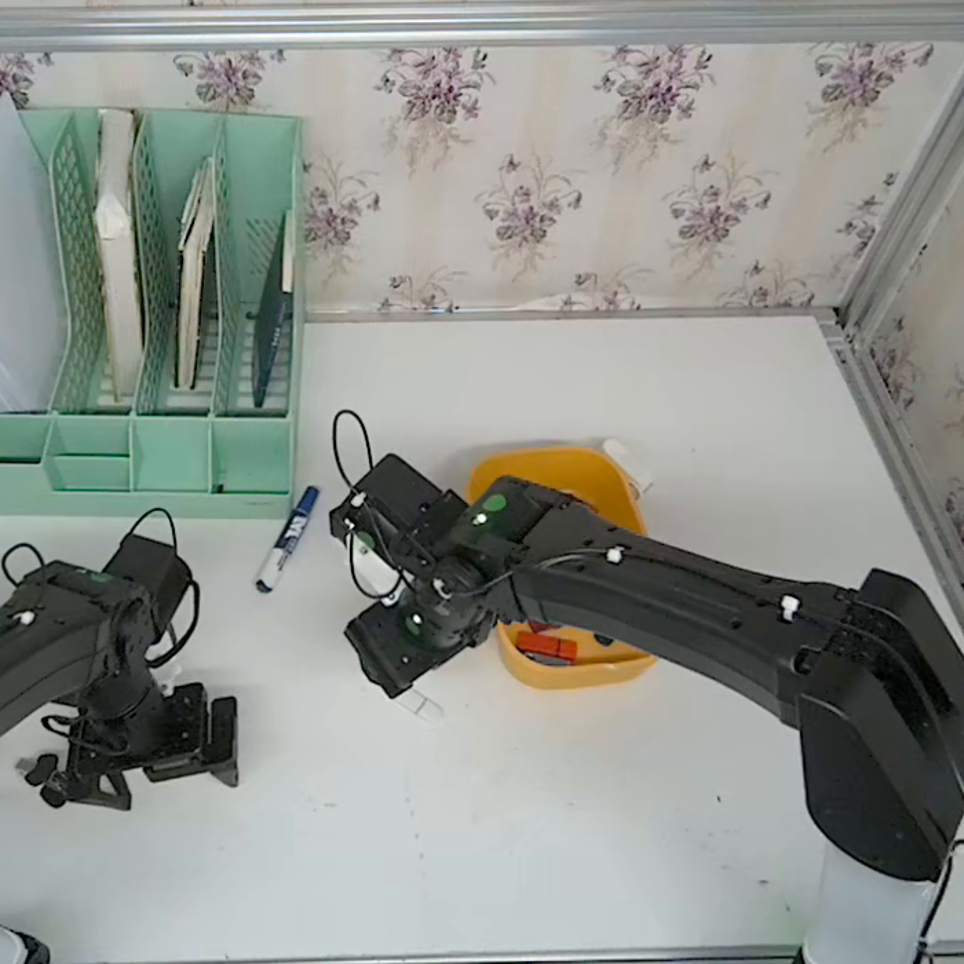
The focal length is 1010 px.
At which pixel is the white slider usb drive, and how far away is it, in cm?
(335, 809), 85.9 cm
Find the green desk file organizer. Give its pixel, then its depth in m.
(175, 394), 1.150 m
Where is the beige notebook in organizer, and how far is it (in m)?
(200, 212), 1.030 m
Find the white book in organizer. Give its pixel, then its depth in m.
(119, 207), 0.945 m
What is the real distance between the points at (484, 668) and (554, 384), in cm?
45.0
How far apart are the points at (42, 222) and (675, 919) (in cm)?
87.7
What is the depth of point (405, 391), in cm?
124.5
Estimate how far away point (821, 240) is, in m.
1.210
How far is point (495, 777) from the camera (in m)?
0.876
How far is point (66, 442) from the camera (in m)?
1.049
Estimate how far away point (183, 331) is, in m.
1.087
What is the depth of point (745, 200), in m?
1.169
